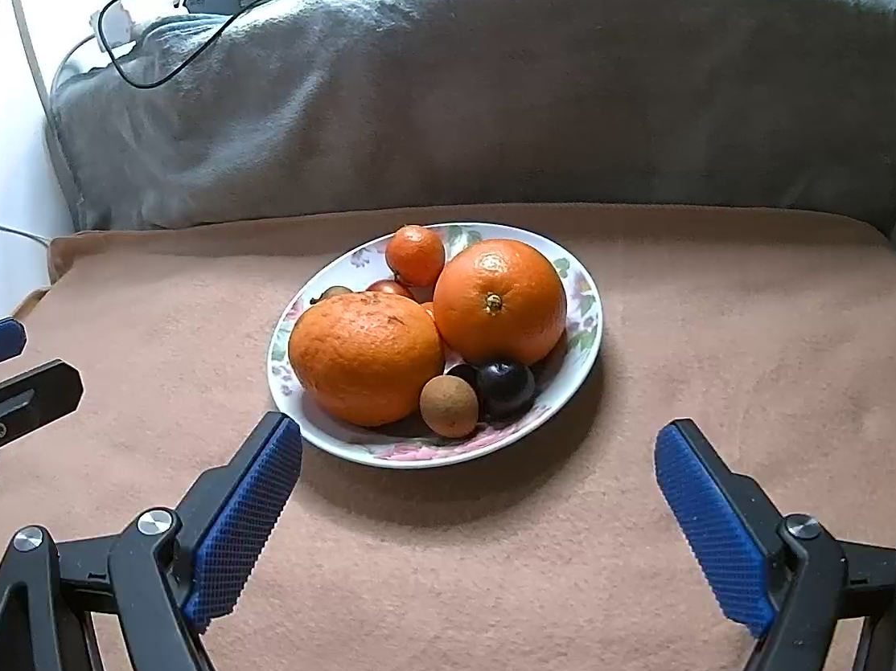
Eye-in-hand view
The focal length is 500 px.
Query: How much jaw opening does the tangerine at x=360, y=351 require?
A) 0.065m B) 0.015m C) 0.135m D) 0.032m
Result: A)
